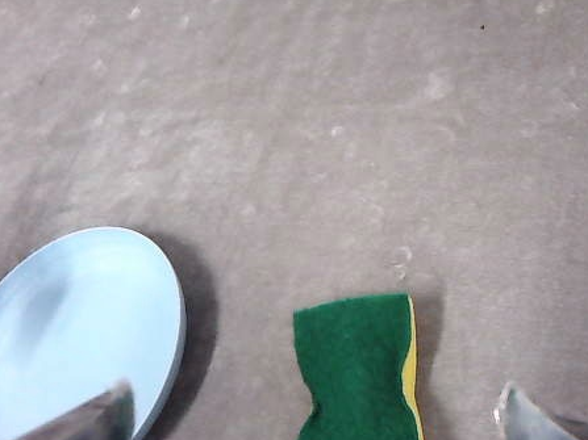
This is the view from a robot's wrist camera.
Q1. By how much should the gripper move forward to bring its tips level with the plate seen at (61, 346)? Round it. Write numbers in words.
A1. twenty-seven centimetres

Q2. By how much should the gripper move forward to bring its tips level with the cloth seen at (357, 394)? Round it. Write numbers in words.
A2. fourteen centimetres

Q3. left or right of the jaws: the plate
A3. left

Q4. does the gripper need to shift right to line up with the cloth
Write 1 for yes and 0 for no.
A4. 1

